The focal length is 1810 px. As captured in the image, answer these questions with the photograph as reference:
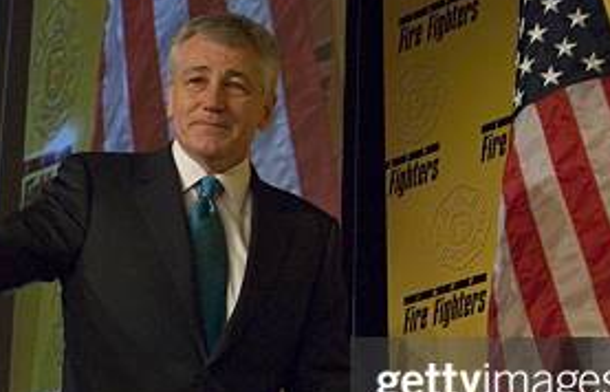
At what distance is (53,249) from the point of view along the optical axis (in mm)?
2205

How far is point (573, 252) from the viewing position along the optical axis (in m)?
3.41

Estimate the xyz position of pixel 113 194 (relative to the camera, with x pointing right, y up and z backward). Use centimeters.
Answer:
(-24, 0, -227)

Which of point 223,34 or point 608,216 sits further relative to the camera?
point 608,216

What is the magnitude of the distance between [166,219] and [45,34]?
2.82 metres

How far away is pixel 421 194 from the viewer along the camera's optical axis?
4119 mm

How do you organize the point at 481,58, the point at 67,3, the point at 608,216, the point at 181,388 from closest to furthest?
1. the point at 181,388
2. the point at 608,216
3. the point at 481,58
4. the point at 67,3

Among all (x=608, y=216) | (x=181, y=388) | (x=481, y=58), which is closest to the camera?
(x=181, y=388)

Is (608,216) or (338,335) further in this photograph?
(608,216)

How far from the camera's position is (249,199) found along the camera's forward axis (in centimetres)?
233

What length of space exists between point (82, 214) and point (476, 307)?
179 centimetres

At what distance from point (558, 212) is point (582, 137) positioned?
0.15 m

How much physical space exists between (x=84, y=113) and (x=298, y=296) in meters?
2.50

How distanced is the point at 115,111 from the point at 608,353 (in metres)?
1.62

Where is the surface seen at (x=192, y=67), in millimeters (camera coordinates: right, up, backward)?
(-141, 162, -2278)

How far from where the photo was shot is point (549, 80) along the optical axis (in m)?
3.50

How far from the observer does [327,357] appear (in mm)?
2289

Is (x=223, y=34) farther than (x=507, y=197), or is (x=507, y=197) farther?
(x=507, y=197)

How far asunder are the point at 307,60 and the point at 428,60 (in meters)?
0.33

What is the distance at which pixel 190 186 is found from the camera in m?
2.30

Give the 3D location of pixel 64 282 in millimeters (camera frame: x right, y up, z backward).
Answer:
(-299, -108, -2241)

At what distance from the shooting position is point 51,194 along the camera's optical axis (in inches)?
89.2

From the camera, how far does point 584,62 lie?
11.4 feet
